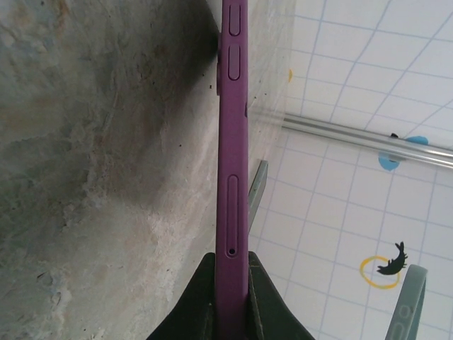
whats closer to the camera point (319, 309) or the phone at (232, 142) The phone at (232, 142).
What is the distance between the camera and point (56, 142)? About 67 millimetres.
farther from camera: point (305, 61) than point (341, 108)? Answer yes or no. No.
How far are point (370, 215) and the phone at (232, 142) from each other? About 658 millimetres.
What's the depth to point (74, 150)? About 73 millimetres.
I'd like the distance from the camera to point (182, 232). About 176 millimetres.
What's the depth to point (370, 215)? About 635 millimetres.
